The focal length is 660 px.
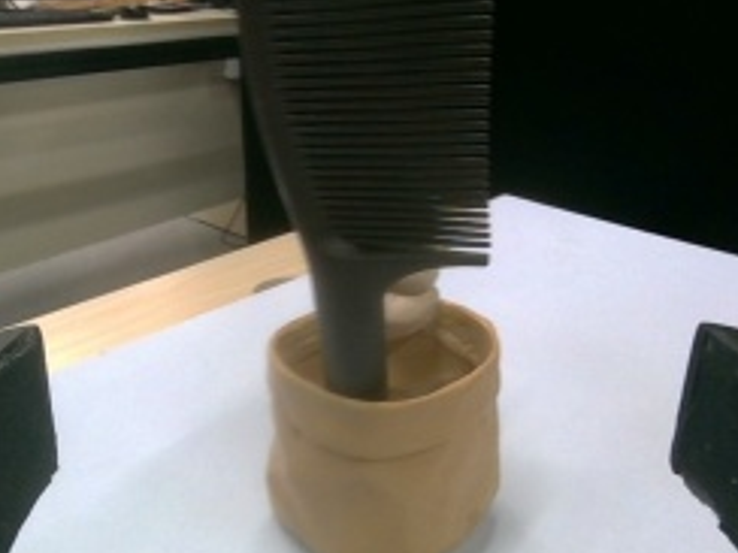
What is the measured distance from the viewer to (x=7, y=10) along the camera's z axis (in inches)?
56.49

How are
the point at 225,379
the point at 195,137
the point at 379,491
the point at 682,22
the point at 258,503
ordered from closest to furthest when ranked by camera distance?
the point at 379,491 < the point at 258,503 < the point at 225,379 < the point at 682,22 < the point at 195,137

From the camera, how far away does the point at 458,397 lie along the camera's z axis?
194mm

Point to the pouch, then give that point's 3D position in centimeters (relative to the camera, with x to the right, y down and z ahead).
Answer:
(385, 451), at (0.4, 5.0, 18.8)

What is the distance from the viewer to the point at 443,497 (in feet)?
0.679

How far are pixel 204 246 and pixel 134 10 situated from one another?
72.6 cm

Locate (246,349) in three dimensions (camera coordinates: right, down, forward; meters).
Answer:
(-0.066, 0.039, 0.347)

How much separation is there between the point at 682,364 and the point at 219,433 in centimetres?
24.3

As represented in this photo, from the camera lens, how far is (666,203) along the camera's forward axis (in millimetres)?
916

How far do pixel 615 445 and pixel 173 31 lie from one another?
1158 mm

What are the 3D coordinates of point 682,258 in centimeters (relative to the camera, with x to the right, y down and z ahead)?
(21.8, -1.2, 49.0)

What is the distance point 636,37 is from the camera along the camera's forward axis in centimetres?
90.3

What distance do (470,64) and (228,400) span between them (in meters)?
0.216

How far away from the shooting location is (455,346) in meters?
0.239

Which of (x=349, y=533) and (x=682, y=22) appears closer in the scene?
(x=349, y=533)

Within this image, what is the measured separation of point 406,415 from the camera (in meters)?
0.185

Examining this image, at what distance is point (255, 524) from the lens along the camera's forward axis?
0.779 feet

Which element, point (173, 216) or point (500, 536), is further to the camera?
point (173, 216)
